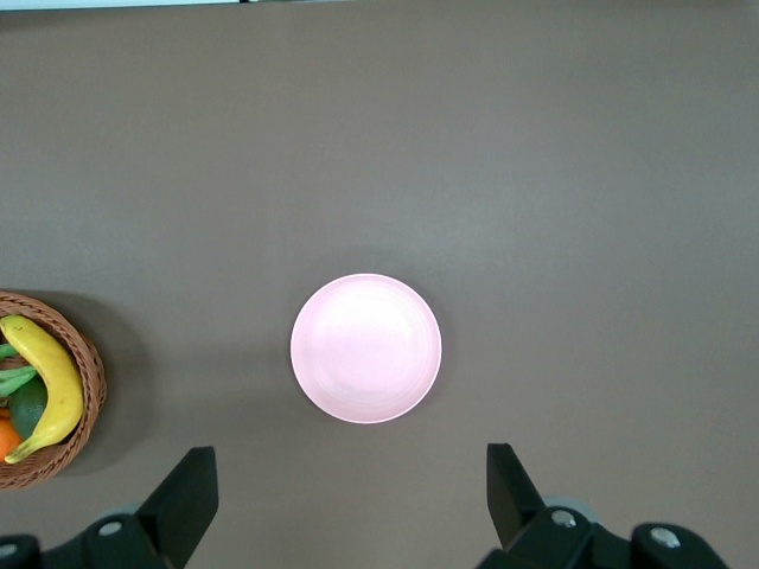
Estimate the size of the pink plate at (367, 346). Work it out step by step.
Real size: about 19.7 cm
Edges: (291, 349), (441, 349)
Apparent size = 441 - 291 = 150 px
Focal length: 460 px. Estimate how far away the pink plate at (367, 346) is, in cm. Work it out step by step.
Depth = focal length * real size / apparent size = 460 * 19.7 / 150 = 60.4 cm
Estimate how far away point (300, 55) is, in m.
0.615
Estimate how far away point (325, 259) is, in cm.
62.1
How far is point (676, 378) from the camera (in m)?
0.626
